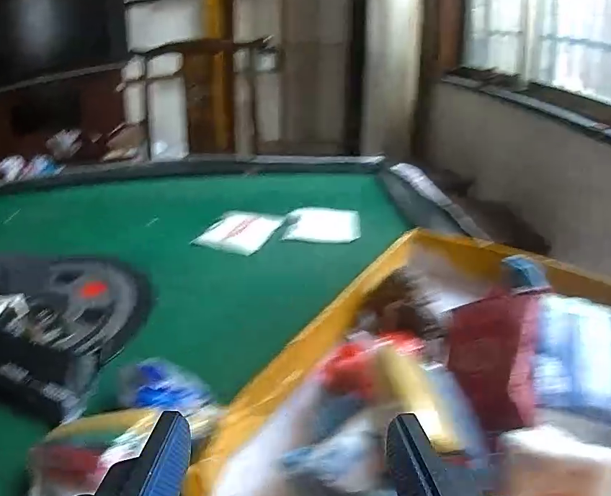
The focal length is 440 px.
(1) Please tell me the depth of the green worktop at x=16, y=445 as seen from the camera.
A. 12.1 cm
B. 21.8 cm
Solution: B.
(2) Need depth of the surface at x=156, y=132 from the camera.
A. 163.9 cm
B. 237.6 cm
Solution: B.
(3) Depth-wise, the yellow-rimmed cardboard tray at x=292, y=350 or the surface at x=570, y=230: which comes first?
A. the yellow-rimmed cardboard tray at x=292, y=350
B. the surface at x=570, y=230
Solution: A.
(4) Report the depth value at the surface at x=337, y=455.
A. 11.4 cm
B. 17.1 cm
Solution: B.
